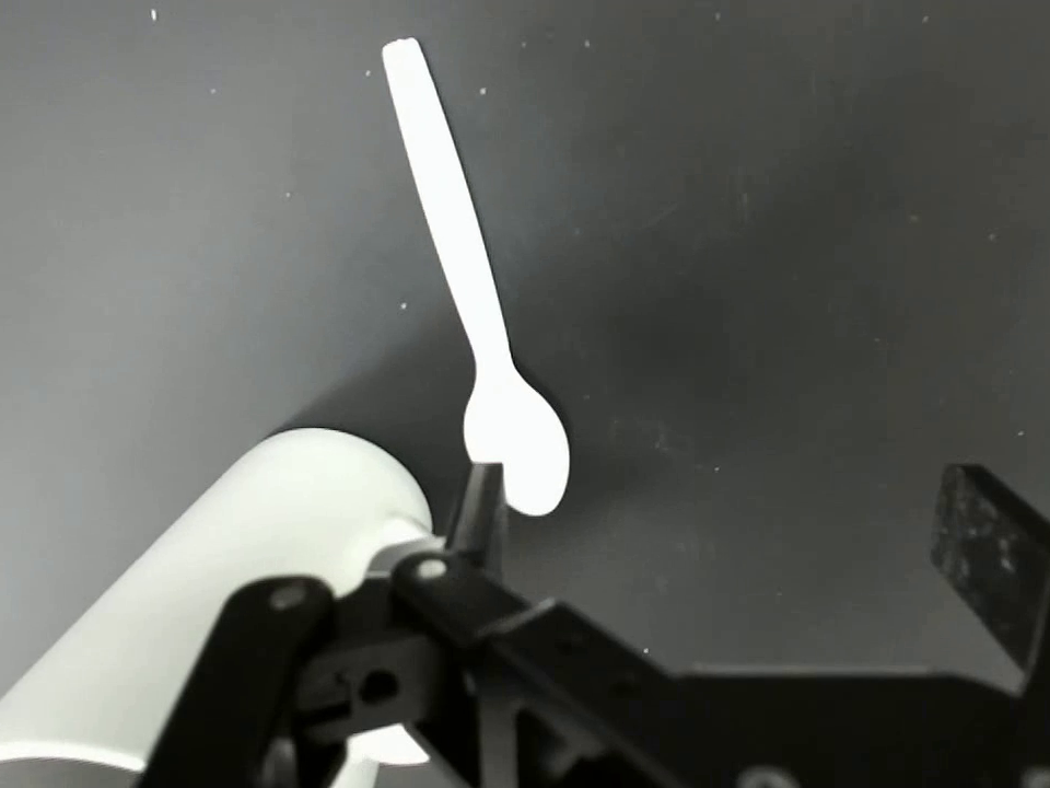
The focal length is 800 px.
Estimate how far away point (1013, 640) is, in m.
0.134
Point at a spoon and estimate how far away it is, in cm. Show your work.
Location: (456, 245)
Edges: (399, 128), (543, 514)
Size in the image = √((543 - 399)² + (514 - 128)²) = 412 px
True size ≈ 12.6 cm
Distance = focal length · true size / size in the image = 800 · 12.6 / 412 = 24.5 cm
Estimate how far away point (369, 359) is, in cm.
24.6
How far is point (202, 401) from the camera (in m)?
0.257
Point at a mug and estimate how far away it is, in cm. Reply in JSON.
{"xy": [243, 539], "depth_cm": 19.7}
